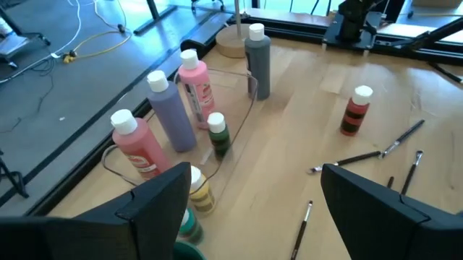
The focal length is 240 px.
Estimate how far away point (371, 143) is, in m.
0.430
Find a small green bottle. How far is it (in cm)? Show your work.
Pixel: (219, 134)
Opposite edges: (210, 137), (229, 132)
Size in the image = √((229 - 210)² + (137 - 132)²) = 20 px
True size ≈ 3.2 cm
Distance from the camera = focal length × true size / size in the image = 240 × 3.2 / 20 = 38.4 cm
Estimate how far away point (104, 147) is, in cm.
47.3
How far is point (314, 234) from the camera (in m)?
0.340
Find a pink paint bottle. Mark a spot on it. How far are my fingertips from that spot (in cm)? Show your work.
Where the fingertips would meet: at (255, 173), depth ≈ 11.0 cm
Pink paint bottle: at (193, 73), depth ≈ 39.1 cm
Forward = object depth - fingertip depth = 39.1 - 11.0 = 28.1 cm
Right of the fingertips ≈ -7.7 cm
Down from the fingertips ≈ -11.8 cm
Distance = √(forward² + right² + down²) = √(28.1² + (-7.7)² + (-11.8)²) = 31.4 cm
